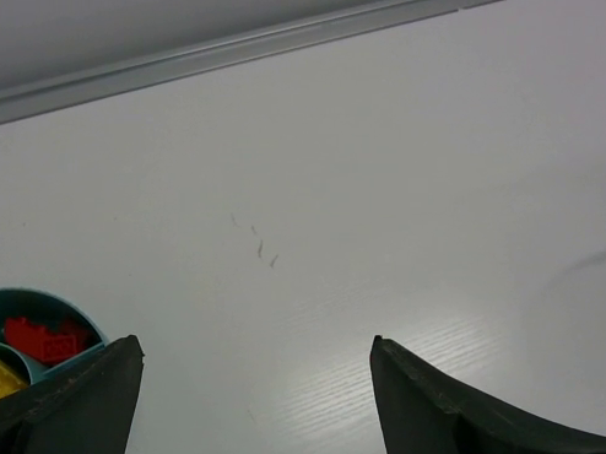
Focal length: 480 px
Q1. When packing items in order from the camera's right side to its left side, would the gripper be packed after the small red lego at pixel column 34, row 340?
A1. no

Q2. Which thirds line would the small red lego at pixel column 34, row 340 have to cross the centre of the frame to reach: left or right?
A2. right

